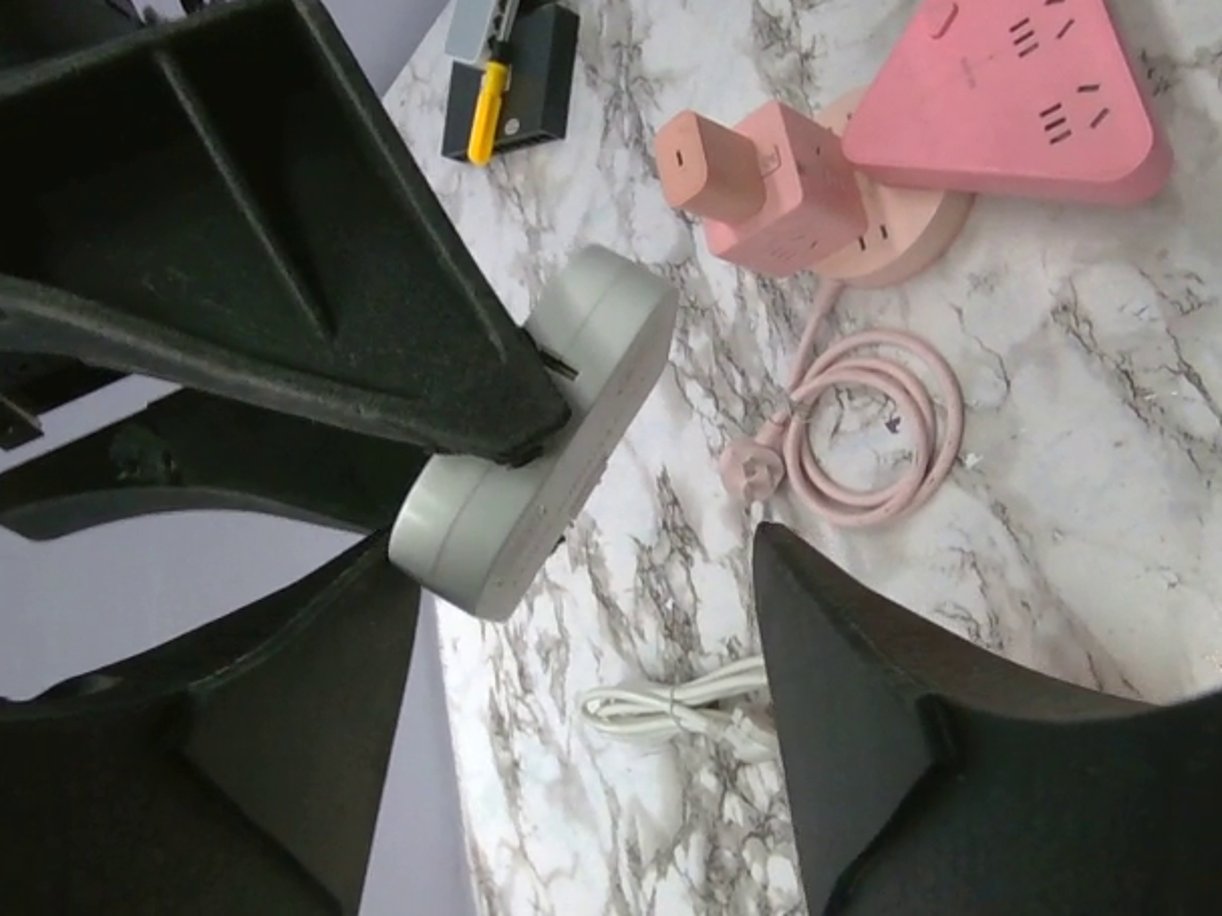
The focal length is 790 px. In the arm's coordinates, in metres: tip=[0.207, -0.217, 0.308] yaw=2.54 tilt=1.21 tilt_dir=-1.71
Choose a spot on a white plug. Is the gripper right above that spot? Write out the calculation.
White plug: at (480, 524)
Spot straight below the gripper: (1121, 541)
Offset right in the picture ≈ 0.018 m (measured parallel to the ground, though from here the point appears left of the landing spot)
Offset up in the picture ≈ 0.002 m
Picture right, in the arm's axes = (cos(yaw), sin(yaw)) = (cos(2.54), sin(2.54)) = (-0.824, 0.566)
Picture up, in the arm's axes = (-sin(yaw), cos(yaw)) = (-0.566, -0.824)
Move = offset right × picture right + offset up × picture up = 0.018 × (-0.824, 0.566) + 0.002 × (-0.566, -0.824) = (-0.016, 0.009) m
Goal = tip + move = (0.207, -0.217) + (-0.016, 0.009) = (0.191, -0.208) m
Distance to move = √((-0.016)² + 0.009²) = 0.018 m
Lined up (within 0.02 m)? 0.018 < 0.02, so yes
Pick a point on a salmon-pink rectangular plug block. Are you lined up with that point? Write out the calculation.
Salmon-pink rectangular plug block: at (770, 182)
Spot straight below the gripper: (1121, 541)
Offset right in the picture ≈ -0.108 m
Offset up in the picture ≈ 0.170 m
Picture right, in the arm's axes = (cos(yaw), sin(yaw)) = (cos(2.54), sin(2.54)) = (-0.824, 0.566)
Picture up, in the arm's axes = (-sin(yaw), cos(yaw)) = (-0.566, -0.824)
Move = offset right × picture right + offset up × picture up = -0.108 × (-0.824, 0.566) + 0.170 × (-0.566, -0.824) = (-0.007, -0.201) m
Goal = tip + move = (0.207, -0.217) + (-0.007, -0.201) = (0.200, -0.418) m
Distance to move = √((-0.007)² + (-0.201)²) = 0.201 m
Lined up (within 0.02 m)? 0.201 ≥ 0.02, so no
